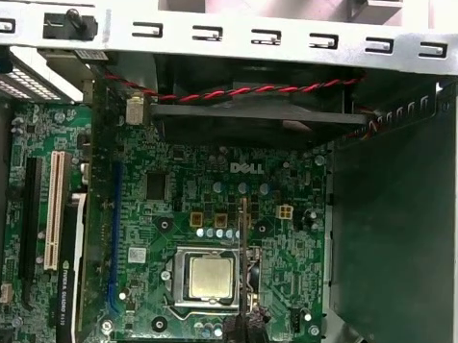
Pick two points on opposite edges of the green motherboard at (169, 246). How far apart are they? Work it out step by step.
Actual span ≈ 24.2 cm
Edges: (5, 244), (323, 249)
Span in the image = √((323 - 5)² + (249 - 244)²) = 318 px
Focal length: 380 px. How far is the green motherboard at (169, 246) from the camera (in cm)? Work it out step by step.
Distance = focal length × actual span / span in the image = 380 × 24.2 / 318 = 28.9 cm
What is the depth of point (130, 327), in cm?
28.5
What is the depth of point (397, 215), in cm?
20.7
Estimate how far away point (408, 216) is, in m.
0.195
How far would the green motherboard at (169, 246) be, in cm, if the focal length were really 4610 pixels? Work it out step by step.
Distance = focal length × actual span / span in the image = 4610 × 24.2 / 318 = 350.8 cm
